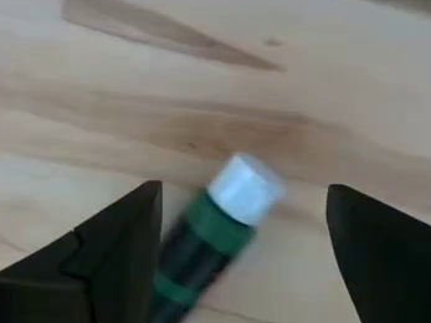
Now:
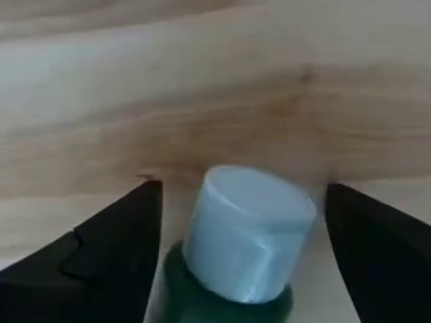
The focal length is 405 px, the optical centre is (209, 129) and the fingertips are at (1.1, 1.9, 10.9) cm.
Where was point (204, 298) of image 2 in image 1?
[219, 214]
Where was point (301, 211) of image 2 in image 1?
[280, 184]
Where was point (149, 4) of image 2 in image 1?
[230, 53]
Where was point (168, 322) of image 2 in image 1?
[192, 217]
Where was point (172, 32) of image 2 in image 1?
[236, 73]
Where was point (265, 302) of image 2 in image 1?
[249, 224]
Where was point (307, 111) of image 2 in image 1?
[293, 137]
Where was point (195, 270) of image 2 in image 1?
[217, 199]
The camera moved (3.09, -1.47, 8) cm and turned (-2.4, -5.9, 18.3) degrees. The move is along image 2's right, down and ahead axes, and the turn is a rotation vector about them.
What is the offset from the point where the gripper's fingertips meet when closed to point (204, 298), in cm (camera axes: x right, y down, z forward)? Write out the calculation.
In image 1: (219, 214)
Lens distortion: small
With the camera's turn undone = (219, 214) rotated by (2.4, 5.9, -18.3) degrees = (284, 183)
Disparity in y = 183 − 298 = -115 px
Pixels from centre = 183 − 129 = 54 px
Depth = (focal length × move down − pixels from centre × move ahead) ÷ disparity = (405 × (-1.47) − 54 × 8) ÷ (-115) = (-595.35 − 432) ÷ (-115) = -1027.35 ÷ (-115) = 8.9 cm
Right of the camera = (x − centre x) × depth ÷ focal length = (204 − 209) × 8.9 ÷ 405 = -0.1 cm
Down from the camera = (y − centre y) × depth ÷ focal length = (298 − 129) × 8.9 ÷ 405 = 3.7 cm
From the fingertips = (right, down, depth) − fingertips = (-0.1, 3.7, 8.9) − (1.1, 1.9, 10.9) = (-1.2, 1.8, -2.0) cm
Between the fingers? maybe
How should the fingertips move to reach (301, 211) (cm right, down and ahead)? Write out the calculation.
In image 1: (280, 184)
Lens distortion: small
With the camera's turn undone = (280, 184) rotated by (2.4, 5.9, -18.3) degrees = (334, 136)
Disparity in y = 136 − 211 = -75 px
Pixels from centre = 136 − 129 = 7 px
Depth = (focal length × move down − pixels from centre × move ahead) ÷ disparity = (405 × (-1.47) − 7 × 8) ÷ (-75) = (-595.35 − 56) ÷ (-75) = -651.35 ÷ (-75) = 8.7 cm
Right of the camera = (x − centre x) × depth ÷ focal length = (301 − 209) × 8.7 ÷ 405 = 2.0 cm
Down from the camera = (y − centre y) × depth ÷ focal length = (211 − 129) × 8.7 ÷ 405 = 1.8 cm
From the fingertips = (right, down, depth) − fingertips = (2.0, 1.8, 8.7) − (1.1, 1.9, 10.9) = (0.9, -0.1, -2.2) cm
Between the fingers? yes
